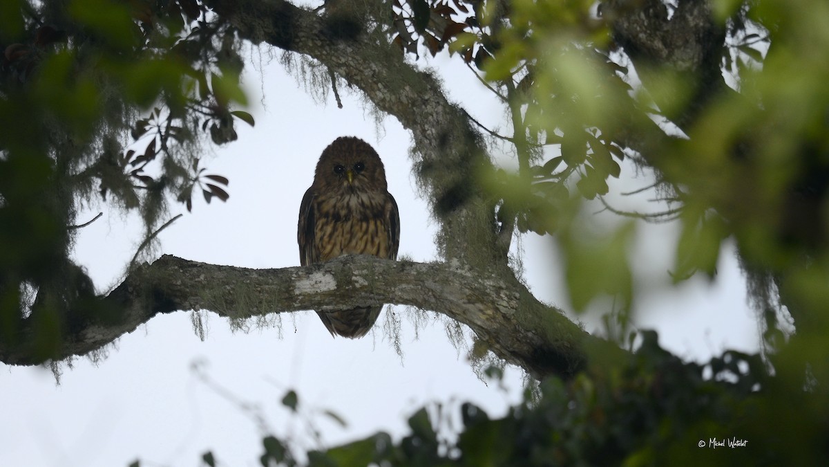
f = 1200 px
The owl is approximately 0.16 m in width.
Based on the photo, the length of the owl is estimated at 0.33 m.
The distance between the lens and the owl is 1.95 m.
